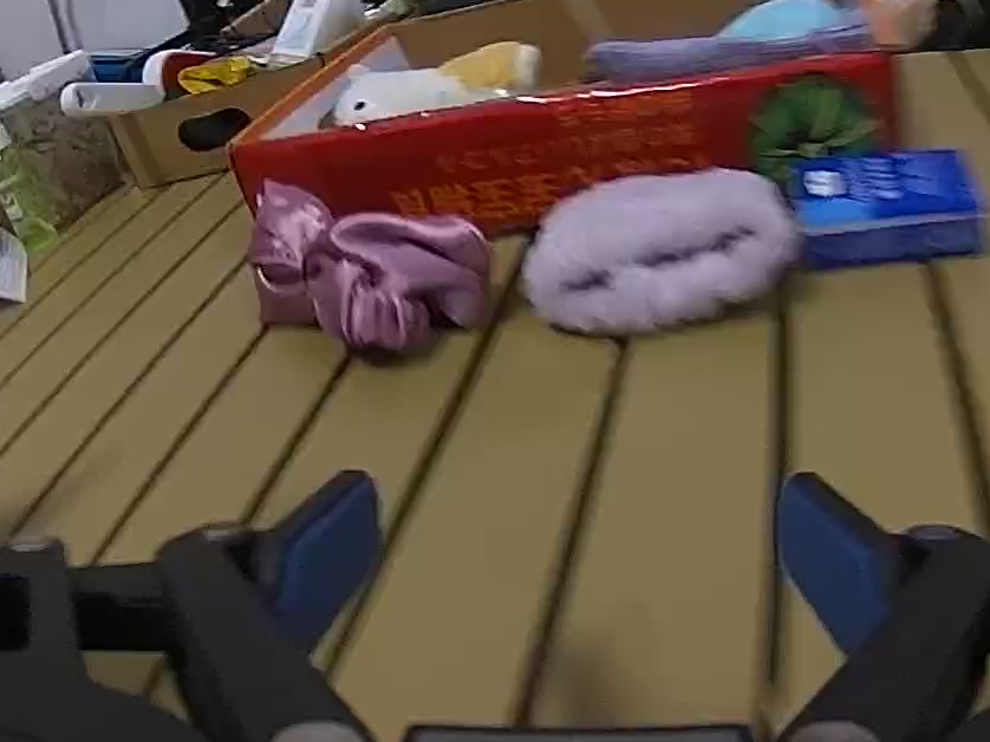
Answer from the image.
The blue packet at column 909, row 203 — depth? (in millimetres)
319 millimetres.
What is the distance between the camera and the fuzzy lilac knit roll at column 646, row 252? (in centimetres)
32 centimetres.
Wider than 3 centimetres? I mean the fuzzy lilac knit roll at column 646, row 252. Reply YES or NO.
YES.
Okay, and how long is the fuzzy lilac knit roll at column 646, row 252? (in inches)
4 inches.
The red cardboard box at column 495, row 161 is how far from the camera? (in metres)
0.39 metres.
